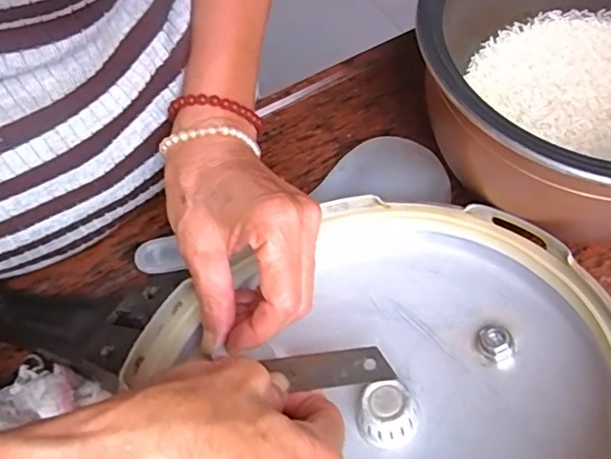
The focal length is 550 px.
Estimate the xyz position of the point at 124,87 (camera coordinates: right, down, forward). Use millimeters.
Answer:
(-90, -73, 284)

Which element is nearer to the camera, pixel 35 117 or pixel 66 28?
pixel 66 28

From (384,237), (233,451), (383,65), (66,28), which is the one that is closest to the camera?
(233,451)

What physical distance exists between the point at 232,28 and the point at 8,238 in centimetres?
15.6

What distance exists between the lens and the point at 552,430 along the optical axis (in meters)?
0.235

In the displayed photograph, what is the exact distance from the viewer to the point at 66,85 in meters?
0.262

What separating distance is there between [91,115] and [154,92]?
0.039m

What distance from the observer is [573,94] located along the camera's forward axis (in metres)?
0.335

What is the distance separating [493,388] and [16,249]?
250mm

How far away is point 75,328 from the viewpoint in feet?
1.056

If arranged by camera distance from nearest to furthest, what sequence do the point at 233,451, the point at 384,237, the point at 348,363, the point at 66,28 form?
the point at 233,451 < the point at 66,28 < the point at 348,363 < the point at 384,237

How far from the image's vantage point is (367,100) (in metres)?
0.385

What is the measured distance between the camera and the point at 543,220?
26.9 cm

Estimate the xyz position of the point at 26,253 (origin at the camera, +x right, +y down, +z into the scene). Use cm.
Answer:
(-14.7, 1.0, 31.7)

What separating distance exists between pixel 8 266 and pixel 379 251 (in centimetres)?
20.1

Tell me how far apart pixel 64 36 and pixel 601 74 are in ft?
1.023

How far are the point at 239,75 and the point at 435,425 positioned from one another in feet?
0.675

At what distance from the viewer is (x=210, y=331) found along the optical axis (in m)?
0.283

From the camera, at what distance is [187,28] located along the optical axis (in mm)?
296

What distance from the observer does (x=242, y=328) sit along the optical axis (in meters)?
0.271

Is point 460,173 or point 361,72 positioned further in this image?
point 361,72

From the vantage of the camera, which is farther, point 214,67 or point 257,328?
point 214,67

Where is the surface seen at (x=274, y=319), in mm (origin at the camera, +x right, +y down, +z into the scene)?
(-13, 40, 259)
